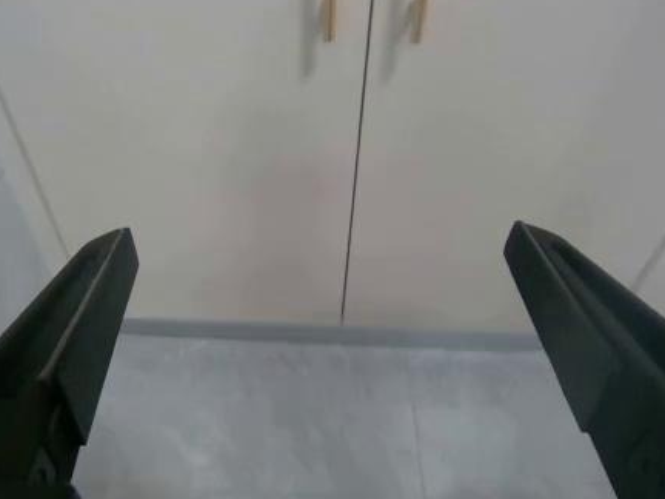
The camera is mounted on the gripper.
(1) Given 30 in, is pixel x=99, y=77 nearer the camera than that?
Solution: Yes.
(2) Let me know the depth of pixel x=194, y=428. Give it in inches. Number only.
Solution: 32.1
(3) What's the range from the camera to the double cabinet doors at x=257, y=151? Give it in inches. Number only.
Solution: 23.8
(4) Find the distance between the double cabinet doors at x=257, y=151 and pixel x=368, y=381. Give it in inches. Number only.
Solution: 19.1
